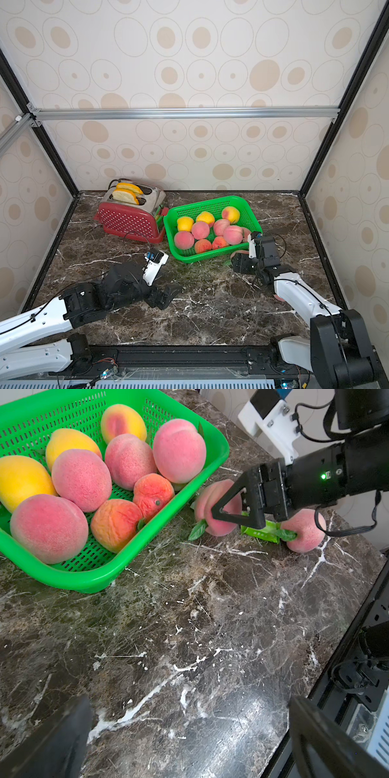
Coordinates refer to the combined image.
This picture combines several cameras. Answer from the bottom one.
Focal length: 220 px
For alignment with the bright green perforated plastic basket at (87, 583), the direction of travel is left.
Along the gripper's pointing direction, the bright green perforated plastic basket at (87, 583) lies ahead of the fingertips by 12.6 centimetres.
